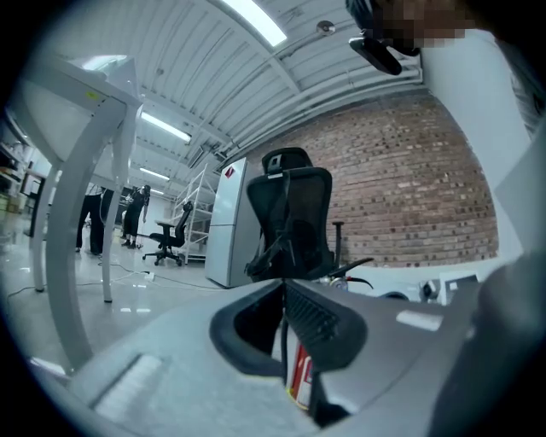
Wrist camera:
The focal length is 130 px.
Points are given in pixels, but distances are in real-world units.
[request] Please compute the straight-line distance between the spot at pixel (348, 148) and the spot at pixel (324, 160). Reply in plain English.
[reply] I'd say 1.1 feet.
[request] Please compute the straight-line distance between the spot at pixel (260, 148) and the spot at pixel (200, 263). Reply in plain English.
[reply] I'd say 8.8 feet.
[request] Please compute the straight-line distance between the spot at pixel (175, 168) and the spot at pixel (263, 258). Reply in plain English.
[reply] I'd say 17.5 feet.
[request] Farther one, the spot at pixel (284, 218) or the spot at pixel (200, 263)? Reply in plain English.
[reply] The spot at pixel (200, 263) is the farther one.
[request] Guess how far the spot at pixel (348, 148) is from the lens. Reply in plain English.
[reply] The depth is 4.3 feet.
